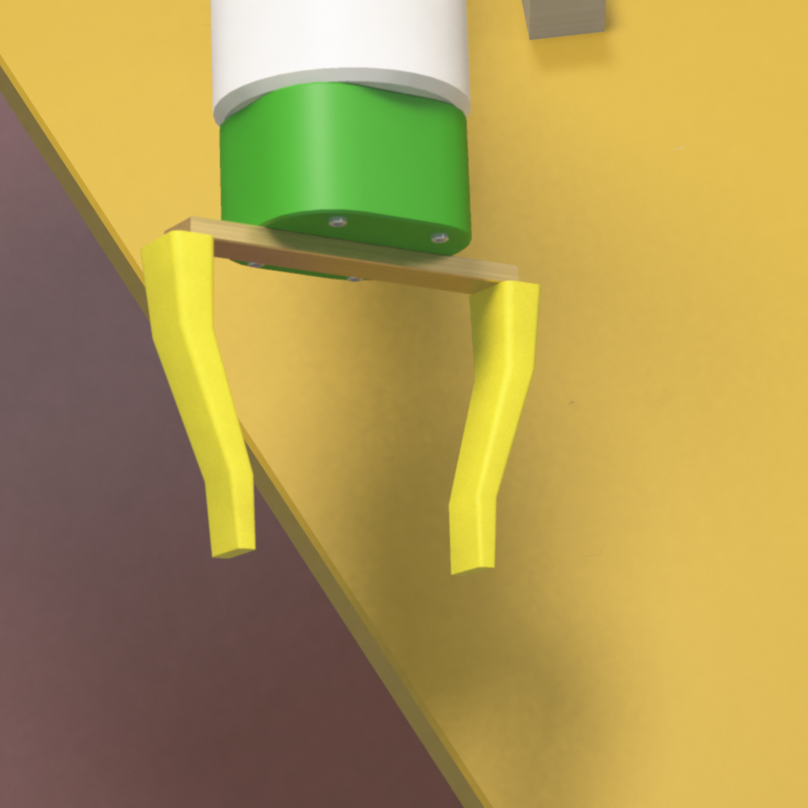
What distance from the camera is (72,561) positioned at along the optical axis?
1876 millimetres

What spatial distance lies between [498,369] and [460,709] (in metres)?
0.157

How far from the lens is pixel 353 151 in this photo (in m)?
0.725

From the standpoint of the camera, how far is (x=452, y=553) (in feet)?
2.485

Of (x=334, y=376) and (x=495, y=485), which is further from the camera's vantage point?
(x=334, y=376)

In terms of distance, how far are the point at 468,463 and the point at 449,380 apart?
0.190 m

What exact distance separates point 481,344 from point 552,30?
0.291m

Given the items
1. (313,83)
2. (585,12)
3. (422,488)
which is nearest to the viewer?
(313,83)

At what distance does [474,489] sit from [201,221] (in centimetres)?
11.1

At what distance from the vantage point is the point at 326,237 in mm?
741

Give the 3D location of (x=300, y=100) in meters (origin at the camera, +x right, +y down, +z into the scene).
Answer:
(-0.029, -0.084, 0.727)

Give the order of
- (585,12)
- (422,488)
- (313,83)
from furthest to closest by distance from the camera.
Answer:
(585,12) → (422,488) → (313,83)

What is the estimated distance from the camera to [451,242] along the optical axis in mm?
751

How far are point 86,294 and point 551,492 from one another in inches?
44.39

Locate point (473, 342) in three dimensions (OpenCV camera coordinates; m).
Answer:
(0.021, -0.018, 0.781)

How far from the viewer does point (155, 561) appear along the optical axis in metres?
1.875

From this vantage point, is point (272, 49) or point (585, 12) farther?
point (585, 12)

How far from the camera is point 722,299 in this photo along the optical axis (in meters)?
0.967

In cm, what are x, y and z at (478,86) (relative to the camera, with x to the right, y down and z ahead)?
(2.9, -12.4, 102.6)

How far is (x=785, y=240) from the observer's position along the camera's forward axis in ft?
3.218

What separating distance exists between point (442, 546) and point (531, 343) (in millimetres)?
159

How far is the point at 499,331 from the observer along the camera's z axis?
2.525ft

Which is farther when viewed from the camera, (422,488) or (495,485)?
(422,488)
